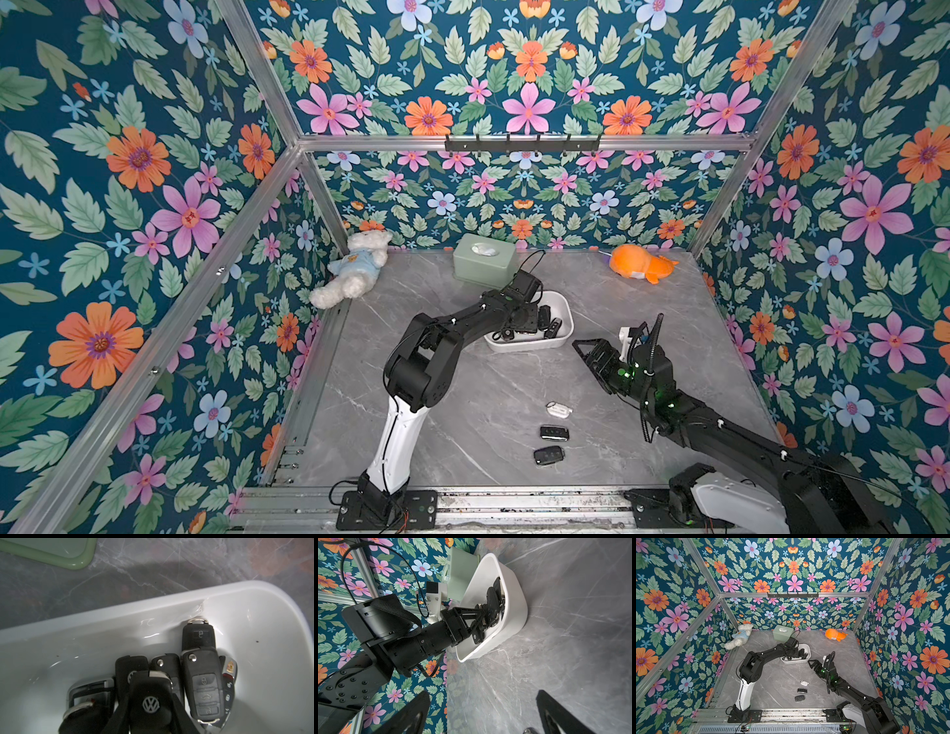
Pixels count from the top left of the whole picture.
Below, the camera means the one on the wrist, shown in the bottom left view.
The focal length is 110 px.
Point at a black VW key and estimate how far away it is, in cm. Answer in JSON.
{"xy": [150, 701], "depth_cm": 7.1}
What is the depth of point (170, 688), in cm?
7.3
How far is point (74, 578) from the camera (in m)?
0.114
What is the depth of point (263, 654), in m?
0.103
